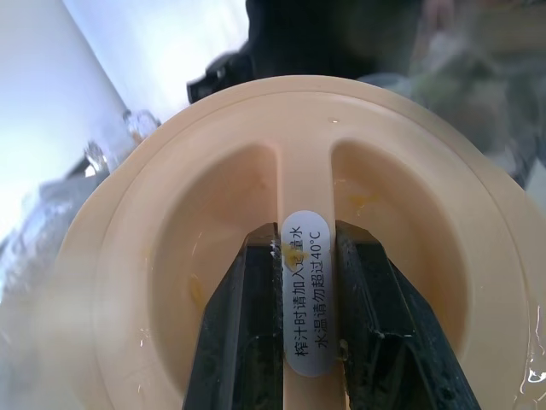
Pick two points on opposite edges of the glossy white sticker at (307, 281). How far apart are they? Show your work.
True size ≈ 4.0 cm
Endpoints: (305, 210), (311, 376)
Size in pixels = √((311 - 305)² + (376 - 210)²) = 166 px
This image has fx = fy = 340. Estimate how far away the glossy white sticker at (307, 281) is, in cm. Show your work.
Distance = focal length × true size / size in pixels = 340 × 4.0 / 166 = 8.2 cm
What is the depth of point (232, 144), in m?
0.108
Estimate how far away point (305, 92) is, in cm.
11.9
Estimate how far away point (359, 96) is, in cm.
11.8
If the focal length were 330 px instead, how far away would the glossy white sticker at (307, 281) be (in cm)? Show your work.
Distance = focal length × true size / size in pixels = 330 × 4.0 / 166 = 8.0 cm
